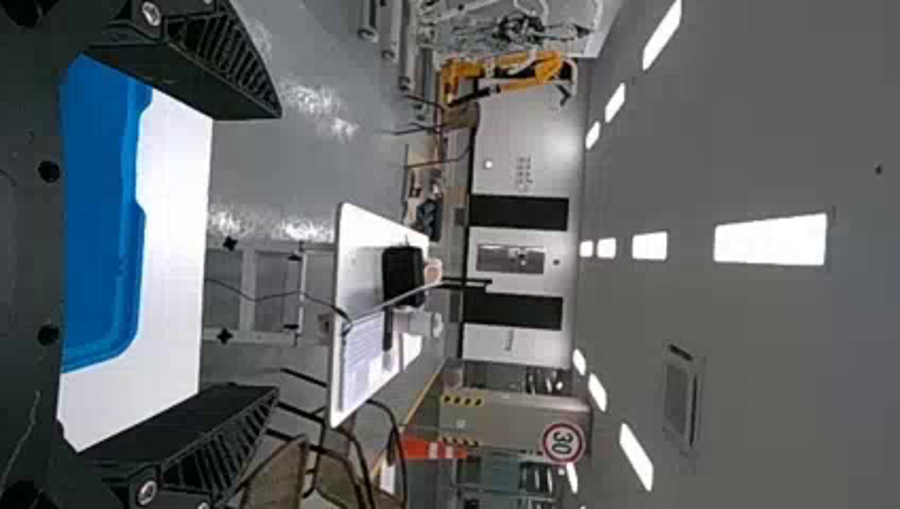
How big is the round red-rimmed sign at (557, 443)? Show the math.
Real size ≈ 44.5 cm
Edges: (542, 443), (584, 443)
Apparent size = 584 - 542 = 42 px
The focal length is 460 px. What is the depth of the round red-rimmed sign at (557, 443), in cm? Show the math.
Depth = focal length × real size / apparent size = 460 × 44.5 / 42 = 487.4 cm
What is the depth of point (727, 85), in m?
3.605
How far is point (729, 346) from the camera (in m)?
3.301
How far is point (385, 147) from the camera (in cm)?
396.3
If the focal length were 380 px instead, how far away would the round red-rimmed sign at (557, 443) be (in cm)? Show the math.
Depth = focal length × real size / apparent size = 380 × 44.5 / 42 = 402.6 cm
